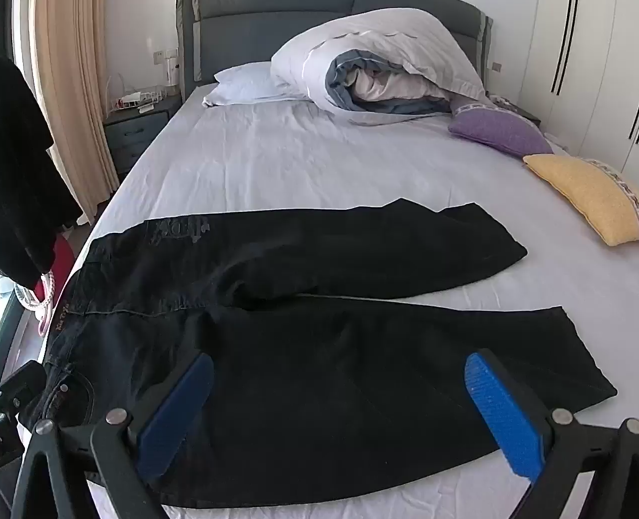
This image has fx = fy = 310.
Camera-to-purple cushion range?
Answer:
Roughly 32.2 inches.
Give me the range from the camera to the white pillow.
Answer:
It's 49.7 inches away.
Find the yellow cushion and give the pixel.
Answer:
<598, 199>
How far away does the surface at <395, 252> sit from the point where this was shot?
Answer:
18.2 inches, roughly.
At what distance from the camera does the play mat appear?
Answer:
I don't see the play mat anywhere in the frame.
